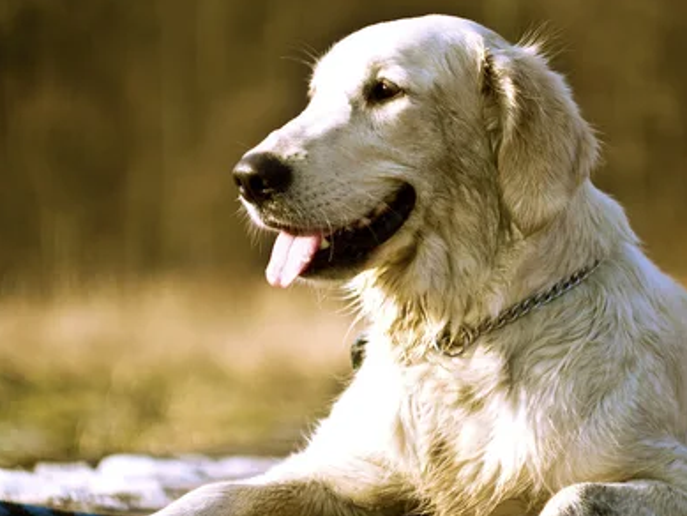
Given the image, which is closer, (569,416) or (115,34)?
(569,416)

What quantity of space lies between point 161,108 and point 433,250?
1512 centimetres

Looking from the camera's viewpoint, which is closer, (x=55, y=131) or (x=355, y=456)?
(x=355, y=456)

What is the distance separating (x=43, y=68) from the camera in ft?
54.8

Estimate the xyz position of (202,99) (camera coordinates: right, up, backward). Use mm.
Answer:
(-1923, 2156, -18704)

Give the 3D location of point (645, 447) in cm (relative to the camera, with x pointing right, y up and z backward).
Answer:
(81, -51, -364)

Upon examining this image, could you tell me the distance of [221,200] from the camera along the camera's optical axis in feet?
59.4

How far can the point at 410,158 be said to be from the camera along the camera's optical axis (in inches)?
154

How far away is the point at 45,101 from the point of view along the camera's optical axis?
16.9 meters

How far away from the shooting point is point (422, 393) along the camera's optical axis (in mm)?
3831

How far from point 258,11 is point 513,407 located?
16.0 m

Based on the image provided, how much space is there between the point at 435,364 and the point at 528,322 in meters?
0.29

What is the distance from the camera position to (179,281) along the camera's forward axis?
1595cm

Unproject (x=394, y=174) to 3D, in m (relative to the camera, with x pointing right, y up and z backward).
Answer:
(0.15, 0.24, -3.87)

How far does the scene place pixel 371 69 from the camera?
4010 millimetres

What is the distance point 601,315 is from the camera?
3846 mm

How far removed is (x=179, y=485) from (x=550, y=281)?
2.13 m

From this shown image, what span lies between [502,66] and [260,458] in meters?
2.95

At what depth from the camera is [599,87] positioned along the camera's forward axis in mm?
18225

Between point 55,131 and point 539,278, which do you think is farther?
point 55,131

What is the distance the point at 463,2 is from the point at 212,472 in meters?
13.5
